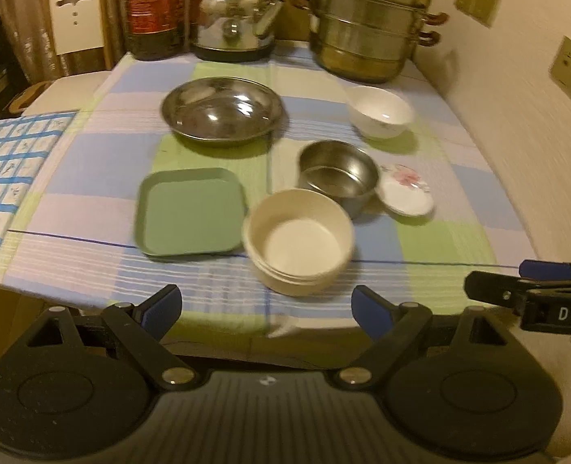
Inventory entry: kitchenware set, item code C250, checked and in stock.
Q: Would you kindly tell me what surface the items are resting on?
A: A table with pastel stripes
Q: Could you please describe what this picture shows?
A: Several bowls, a green plate and some metal pots sit on a table with pastel stripes, with a dark gripper in the foreground.
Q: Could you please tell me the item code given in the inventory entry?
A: C250
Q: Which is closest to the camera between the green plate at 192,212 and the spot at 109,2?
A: green plate at 192,212
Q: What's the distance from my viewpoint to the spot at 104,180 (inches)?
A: 15.2
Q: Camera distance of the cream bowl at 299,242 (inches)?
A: 14.3
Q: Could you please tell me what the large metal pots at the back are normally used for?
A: They are normally used for cooking food.
